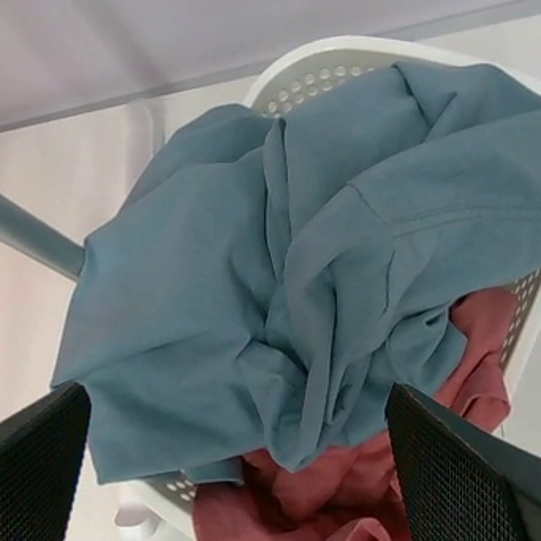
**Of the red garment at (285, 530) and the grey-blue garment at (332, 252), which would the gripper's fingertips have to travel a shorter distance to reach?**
The grey-blue garment

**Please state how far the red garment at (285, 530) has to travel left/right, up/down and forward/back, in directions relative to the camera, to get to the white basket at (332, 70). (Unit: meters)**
Right 0.041 meters, up 0.310 meters, forward 0.084 meters

